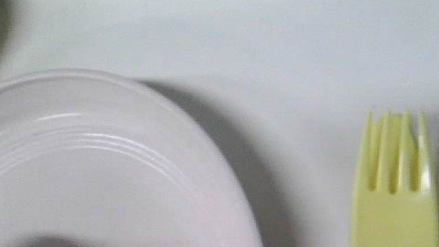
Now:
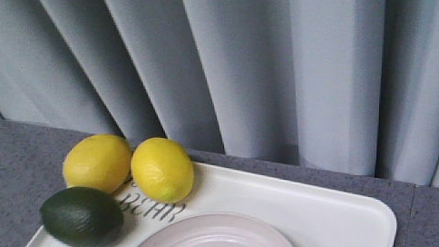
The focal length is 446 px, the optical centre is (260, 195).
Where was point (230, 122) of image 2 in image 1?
out of view
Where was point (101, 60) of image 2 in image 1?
out of view
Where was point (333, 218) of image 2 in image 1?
[314, 14]
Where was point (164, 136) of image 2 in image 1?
out of view
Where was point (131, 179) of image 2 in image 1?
out of view
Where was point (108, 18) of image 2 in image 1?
out of view
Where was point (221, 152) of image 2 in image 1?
out of view
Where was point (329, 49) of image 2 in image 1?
out of view
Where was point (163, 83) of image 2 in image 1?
out of view
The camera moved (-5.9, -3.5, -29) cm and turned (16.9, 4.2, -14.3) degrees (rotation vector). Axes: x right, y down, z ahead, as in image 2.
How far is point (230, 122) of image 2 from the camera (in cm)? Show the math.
In image 1: out of view, so can't triangulate
Depth by eye ≈ 50.7 cm
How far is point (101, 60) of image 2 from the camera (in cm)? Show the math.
In image 1: out of view, so can't triangulate
Depth by eye ≈ 50.8 cm
